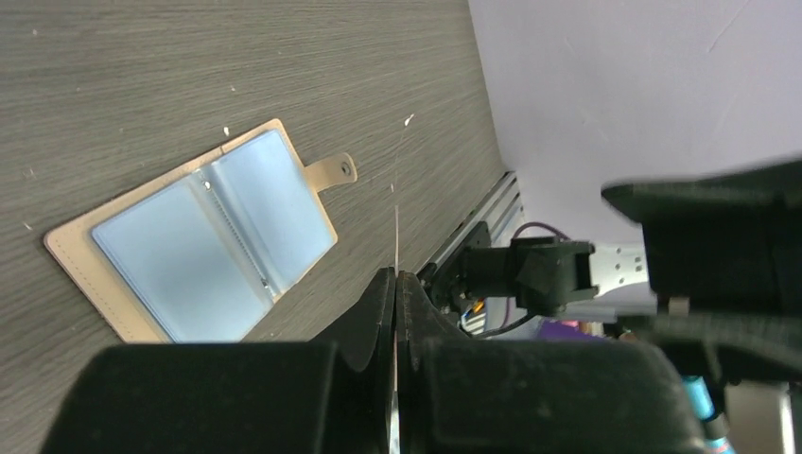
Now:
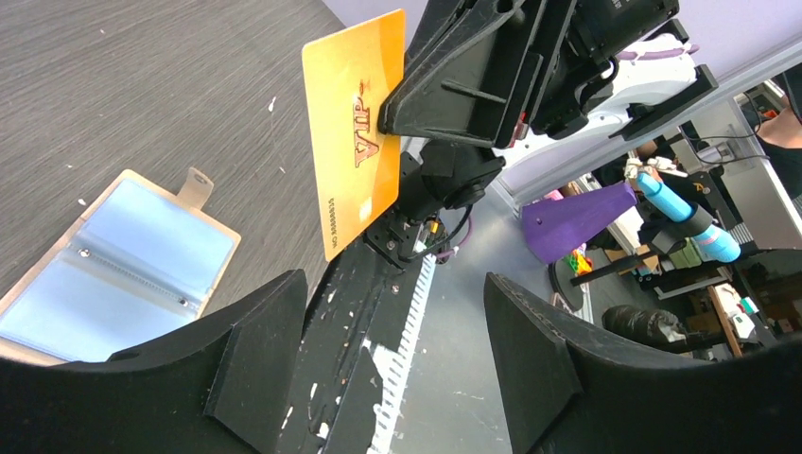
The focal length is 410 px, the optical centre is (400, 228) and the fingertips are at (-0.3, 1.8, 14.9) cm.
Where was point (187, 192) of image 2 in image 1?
[317, 170]
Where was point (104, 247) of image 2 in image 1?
[227, 190]
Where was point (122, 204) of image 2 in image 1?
[259, 153]
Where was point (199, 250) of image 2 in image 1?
[299, 235]
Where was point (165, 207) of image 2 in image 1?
[292, 175]
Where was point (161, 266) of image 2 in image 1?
[263, 235]
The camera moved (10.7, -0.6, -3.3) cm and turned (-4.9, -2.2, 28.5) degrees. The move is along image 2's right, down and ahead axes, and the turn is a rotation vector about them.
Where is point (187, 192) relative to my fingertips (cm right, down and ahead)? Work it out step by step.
Same point in image 1: (317, 170)
Lens distortion: small
Without the rotation = (317, 170) rotated by (4.9, 2.2, -28.5) degrees = (306, 179)
Shift in x = 306 - 187 = 119 px
Pixels from centre = 306 - 400 = -94 px
Depth = (focal length * move right - pixels from centre * move ahead) / shift = (410 * 10.7 - (-94) * (-3.3)) / 119 = (4387 - 310.2) / 119 = 4076.8 / 119 = 34.3 cm
Right of the camera: about -18.0 cm
Down from the camera: about -3.0 cm
Offset = (right, down, depth) - fingertips = (-18.0, -3.0, 34.3) - (-0.3, 1.8, 14.9) = (-17.7, -4.8, 19.4) cm
Between the fingers? no
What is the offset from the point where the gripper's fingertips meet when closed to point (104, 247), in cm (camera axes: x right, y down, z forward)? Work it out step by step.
Same point in image 1: (227, 190)
Lens distortion: small
Without the rotation = (227, 190) rotated by (4.9, 2.2, -28.5) degrees = (239, 239)
Shift in x = 239 - 104 = 135 px
Pixels from centre = 239 - 400 = -161 px
Depth = (focal length * move right - pixels from centre * move ahead) / shift = (410 * 10.7 - (-161) * (-3.3)) / 135 = (4387 - 531.3) / 135 = 3855.7 / 135 = 28.6 cm
Right of the camera: about -21.0 cm
Down from the camera: about 1.4 cm
Offset = (right, down, depth) - fingertips = (-21.0, 1.4, 28.6) - (-0.3, 1.8, 14.9) = (-20.7, -0.4, 13.7) cm
Between the fingers? no
